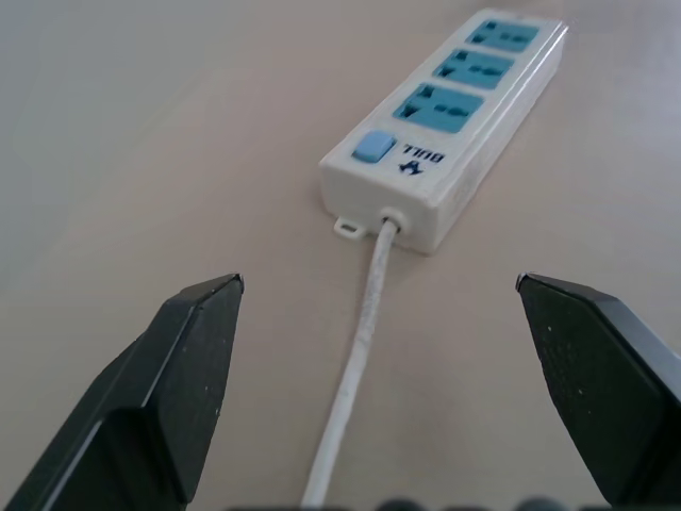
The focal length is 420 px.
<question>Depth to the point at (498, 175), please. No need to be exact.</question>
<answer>0.21 m or so.</answer>
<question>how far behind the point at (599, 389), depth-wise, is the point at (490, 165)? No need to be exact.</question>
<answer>Estimated 0.14 m.</answer>
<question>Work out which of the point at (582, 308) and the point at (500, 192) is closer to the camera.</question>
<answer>The nearer one is the point at (582, 308).</answer>
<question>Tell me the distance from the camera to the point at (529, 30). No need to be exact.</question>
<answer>It's 0.24 m away.</answer>
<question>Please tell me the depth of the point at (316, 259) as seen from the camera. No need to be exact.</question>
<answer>Its depth is about 0.19 m.</answer>
